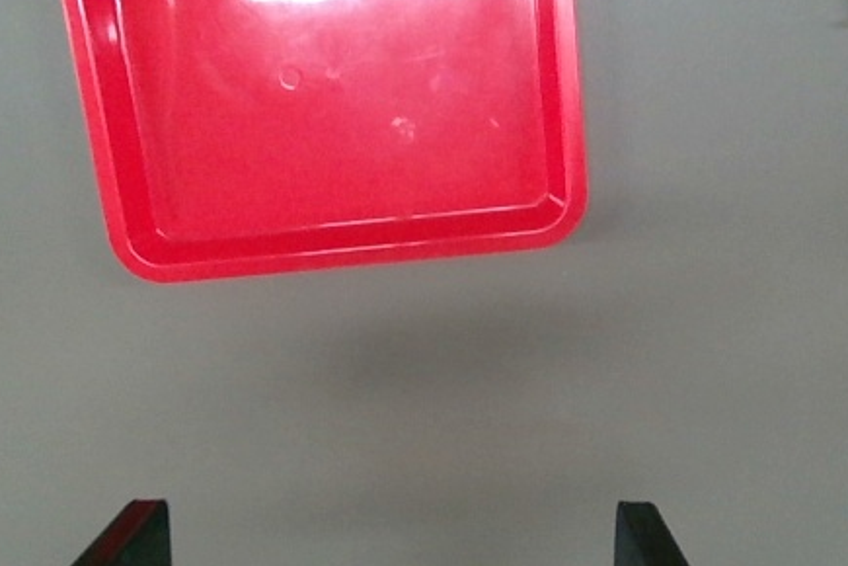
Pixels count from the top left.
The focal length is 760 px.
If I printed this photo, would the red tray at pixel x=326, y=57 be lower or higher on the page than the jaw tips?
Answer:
Higher
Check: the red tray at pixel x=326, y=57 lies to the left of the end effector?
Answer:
Yes
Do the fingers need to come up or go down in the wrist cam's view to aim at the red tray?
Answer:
Up
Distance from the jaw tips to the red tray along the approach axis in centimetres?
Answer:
37.4 centimetres
